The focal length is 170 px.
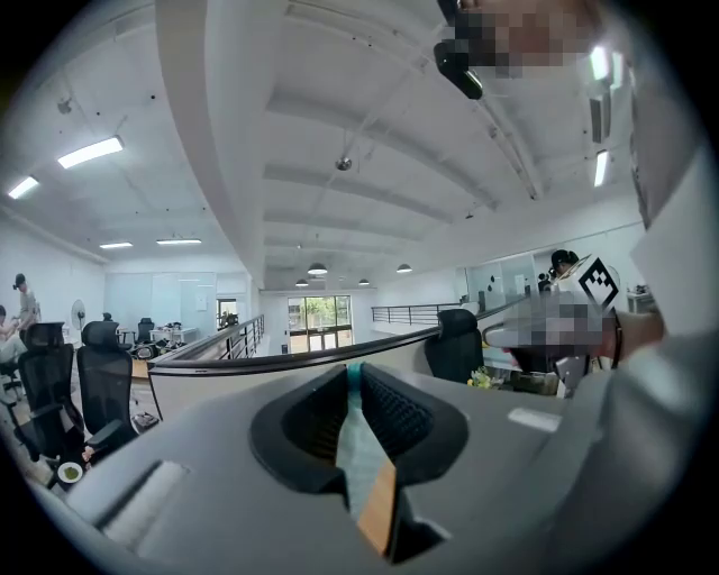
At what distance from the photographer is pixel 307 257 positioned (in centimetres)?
653.2

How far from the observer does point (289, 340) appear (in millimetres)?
6626

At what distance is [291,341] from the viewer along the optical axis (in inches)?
261.85

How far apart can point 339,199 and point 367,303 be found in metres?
4.69

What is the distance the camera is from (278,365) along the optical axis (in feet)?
2.05

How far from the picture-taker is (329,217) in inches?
180.67

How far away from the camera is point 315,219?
4.50 meters

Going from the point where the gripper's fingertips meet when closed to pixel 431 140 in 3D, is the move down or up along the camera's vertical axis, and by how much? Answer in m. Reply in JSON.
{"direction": "up", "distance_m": 2.413}

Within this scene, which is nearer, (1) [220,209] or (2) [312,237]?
(1) [220,209]

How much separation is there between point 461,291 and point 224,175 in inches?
268.97

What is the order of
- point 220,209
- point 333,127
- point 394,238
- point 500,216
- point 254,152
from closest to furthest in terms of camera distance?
point 220,209, point 333,127, point 254,152, point 500,216, point 394,238

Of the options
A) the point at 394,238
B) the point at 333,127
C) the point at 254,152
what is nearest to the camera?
the point at 333,127

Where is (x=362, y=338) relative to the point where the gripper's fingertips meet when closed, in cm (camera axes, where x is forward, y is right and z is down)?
(700.0, 28.5, 231.1)

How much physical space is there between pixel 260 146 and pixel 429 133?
2.69 m

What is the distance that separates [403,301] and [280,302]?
5118 mm

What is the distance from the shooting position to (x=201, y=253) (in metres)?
3.75

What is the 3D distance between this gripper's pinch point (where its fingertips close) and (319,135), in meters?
3.10

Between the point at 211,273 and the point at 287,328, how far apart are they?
12.070 ft

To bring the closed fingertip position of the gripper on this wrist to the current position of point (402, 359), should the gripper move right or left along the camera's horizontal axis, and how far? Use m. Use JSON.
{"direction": "right", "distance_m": 0.255}

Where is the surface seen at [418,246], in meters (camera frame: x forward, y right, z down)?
(6.410, 2.505, -1.504)

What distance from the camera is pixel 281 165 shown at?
257.9 cm

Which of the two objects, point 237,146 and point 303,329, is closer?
point 237,146

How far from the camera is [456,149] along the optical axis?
2245mm

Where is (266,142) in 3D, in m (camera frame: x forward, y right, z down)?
(1.998, -1.388, -2.232)

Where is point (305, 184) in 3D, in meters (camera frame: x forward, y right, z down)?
(3.125, -1.042, -2.059)

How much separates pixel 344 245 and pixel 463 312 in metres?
5.53

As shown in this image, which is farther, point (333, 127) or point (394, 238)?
point (394, 238)
